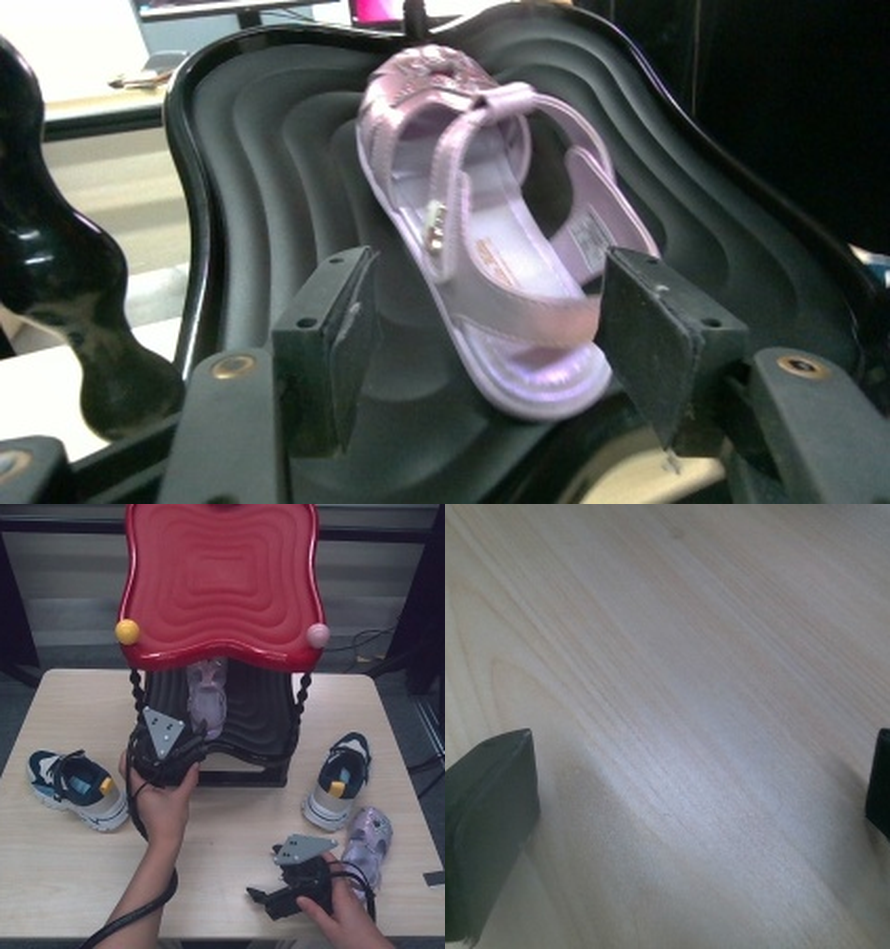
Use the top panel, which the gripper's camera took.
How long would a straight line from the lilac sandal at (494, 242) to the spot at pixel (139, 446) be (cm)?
The distance is about 13.9 centimetres.
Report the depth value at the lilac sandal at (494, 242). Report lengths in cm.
I'd estimate 18.2 centimetres.
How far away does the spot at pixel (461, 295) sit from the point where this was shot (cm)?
About 13.4 centimetres.
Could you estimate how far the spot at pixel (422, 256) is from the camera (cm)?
Estimated at 17.3 centimetres.
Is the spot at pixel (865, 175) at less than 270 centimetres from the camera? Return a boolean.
true
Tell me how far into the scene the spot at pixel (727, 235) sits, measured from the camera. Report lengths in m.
It's about 0.216 metres away.
